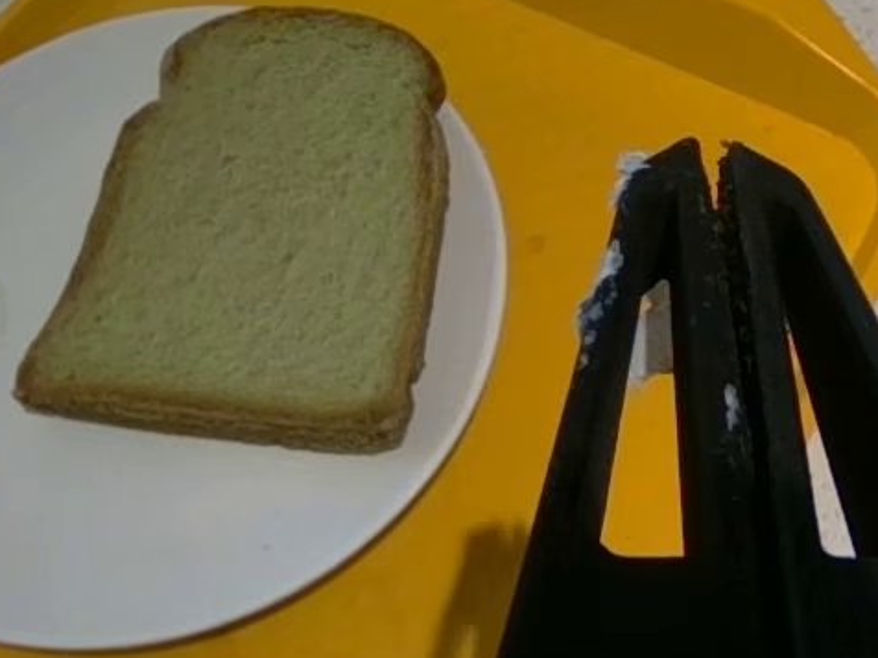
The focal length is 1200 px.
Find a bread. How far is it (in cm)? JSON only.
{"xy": [235, 330], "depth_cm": 33.4}
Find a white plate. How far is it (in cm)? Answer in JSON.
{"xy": [61, 533], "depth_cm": 31.9}
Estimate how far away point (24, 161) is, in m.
0.376
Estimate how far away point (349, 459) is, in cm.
32.8
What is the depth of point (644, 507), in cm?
32.5
